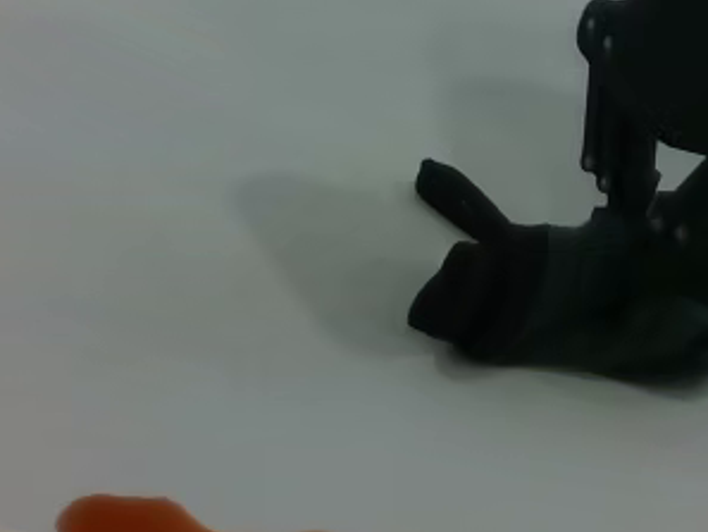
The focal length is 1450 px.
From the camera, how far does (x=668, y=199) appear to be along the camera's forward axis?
426 millimetres

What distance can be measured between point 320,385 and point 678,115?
0.125m

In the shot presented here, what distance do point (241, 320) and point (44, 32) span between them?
203 millimetres

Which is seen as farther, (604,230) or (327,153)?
(327,153)

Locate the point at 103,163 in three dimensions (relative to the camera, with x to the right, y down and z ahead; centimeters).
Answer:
(-8.7, -3.6, 50.5)

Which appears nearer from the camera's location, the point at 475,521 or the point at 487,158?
the point at 475,521

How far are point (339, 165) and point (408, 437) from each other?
0.488 feet

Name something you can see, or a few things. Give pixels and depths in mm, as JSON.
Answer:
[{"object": "rag", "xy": [590, 306], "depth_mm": 421}]

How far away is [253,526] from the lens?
0.367 meters

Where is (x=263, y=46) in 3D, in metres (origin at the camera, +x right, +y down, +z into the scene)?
(-0.037, -0.090, 0.595)

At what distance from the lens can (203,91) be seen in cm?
55.6

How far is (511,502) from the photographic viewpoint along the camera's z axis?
385 mm

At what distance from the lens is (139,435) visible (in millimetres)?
391

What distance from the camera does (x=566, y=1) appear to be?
2.192 ft

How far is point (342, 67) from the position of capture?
58.7cm

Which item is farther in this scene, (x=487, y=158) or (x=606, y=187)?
(x=487, y=158)

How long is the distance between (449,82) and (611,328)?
0.626 feet

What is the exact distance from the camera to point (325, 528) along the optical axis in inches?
14.53
